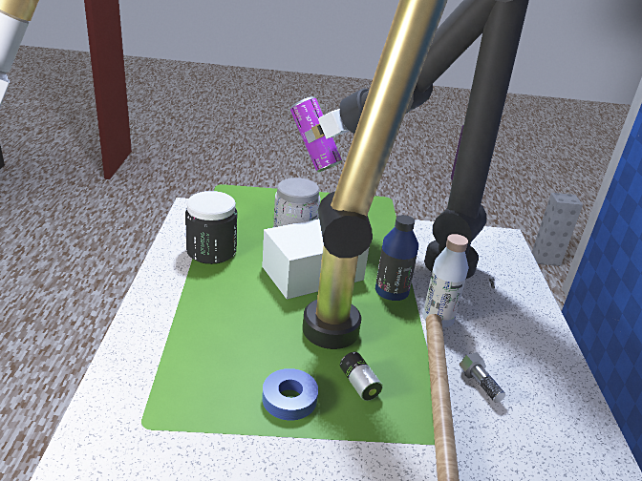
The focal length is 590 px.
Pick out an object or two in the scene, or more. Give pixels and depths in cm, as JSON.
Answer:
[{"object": "jar", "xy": [211, 227], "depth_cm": 97.2}, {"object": "bolt", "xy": [481, 376], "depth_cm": 80.9}, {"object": "bottle", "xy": [447, 281], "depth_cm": 88.1}]

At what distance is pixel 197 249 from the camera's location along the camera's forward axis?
998 millimetres

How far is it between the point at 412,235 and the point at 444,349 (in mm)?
186

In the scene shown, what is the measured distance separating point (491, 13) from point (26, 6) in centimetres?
59.9

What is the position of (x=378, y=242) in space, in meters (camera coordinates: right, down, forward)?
(0.110, 0.005, 1.126)

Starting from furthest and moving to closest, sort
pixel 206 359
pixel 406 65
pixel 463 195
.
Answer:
1. pixel 463 195
2. pixel 206 359
3. pixel 406 65

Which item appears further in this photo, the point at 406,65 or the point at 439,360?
the point at 439,360

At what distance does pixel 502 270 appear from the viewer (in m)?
1.083

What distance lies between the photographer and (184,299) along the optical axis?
92.9 centimetres

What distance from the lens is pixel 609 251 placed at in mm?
1151

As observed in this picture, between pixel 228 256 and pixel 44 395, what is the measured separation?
4.144 feet

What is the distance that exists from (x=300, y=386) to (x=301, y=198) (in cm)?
34.6

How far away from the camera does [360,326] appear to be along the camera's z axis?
91.1 cm

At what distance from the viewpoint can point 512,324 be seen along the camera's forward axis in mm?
949

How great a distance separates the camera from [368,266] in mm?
1053

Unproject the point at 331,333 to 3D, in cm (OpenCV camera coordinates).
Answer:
(1.4, 13.2, 84.2)

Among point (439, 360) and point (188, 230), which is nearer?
point (439, 360)

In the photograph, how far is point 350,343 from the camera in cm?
86.3
